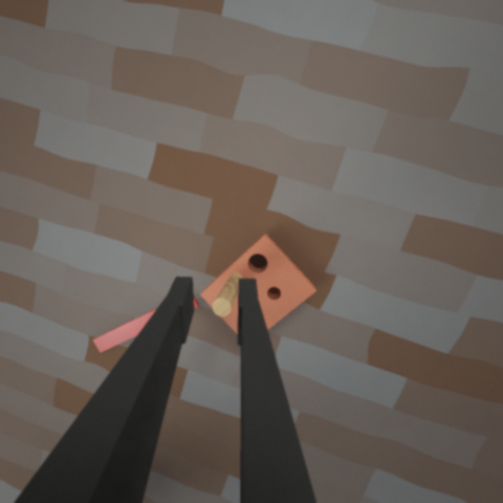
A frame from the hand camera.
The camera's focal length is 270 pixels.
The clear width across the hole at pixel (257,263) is 1.7 cm.
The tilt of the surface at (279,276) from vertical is 90°.
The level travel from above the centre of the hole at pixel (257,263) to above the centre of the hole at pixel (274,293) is 2.9 cm.
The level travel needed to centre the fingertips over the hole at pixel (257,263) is 1.5 cm.
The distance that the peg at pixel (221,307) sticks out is 6.5 cm.
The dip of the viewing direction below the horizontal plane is 79°.
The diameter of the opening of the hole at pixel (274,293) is 1.2 cm.
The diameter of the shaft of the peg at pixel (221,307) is 1.2 cm.
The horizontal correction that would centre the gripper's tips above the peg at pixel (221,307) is 2.3 cm.
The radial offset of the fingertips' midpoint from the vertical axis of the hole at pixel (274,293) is 4.3 cm.
